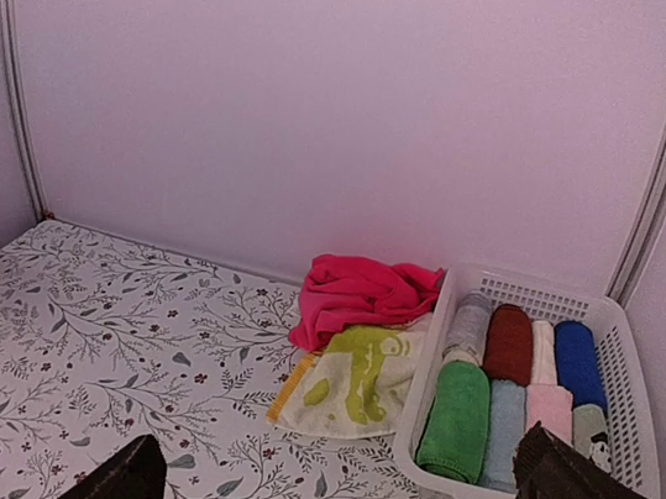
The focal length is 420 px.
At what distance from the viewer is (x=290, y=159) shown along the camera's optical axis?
1.985 feet

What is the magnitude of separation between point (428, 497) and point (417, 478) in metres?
0.108

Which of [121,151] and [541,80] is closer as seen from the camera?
[541,80]

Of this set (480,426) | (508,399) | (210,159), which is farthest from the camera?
(210,159)

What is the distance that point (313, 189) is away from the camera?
2.025ft

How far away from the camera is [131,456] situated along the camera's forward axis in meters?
0.080

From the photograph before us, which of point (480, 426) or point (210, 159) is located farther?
point (210, 159)

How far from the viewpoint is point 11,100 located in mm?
707

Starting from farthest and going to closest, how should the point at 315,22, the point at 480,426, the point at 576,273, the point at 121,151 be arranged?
1. the point at 121,151
2. the point at 576,273
3. the point at 315,22
4. the point at 480,426

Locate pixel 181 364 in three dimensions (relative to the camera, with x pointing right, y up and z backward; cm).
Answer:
(-20.2, -15.4, -52.2)

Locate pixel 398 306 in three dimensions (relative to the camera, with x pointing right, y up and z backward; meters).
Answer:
(0.092, -0.081, -0.587)

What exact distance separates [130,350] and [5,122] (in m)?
0.642

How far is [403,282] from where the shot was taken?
58.3 cm

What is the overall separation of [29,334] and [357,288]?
519mm

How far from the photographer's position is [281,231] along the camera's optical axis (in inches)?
26.50

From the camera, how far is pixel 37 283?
63.7cm

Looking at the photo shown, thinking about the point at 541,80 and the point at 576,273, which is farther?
the point at 576,273

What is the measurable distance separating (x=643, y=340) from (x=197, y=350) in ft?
1.984

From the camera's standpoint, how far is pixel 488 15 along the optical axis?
1.392 feet

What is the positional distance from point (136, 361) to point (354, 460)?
12.44 inches

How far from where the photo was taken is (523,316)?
53.0 cm

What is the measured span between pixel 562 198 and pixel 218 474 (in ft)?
1.766

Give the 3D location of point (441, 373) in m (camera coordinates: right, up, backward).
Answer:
(0.119, -0.136, -0.437)
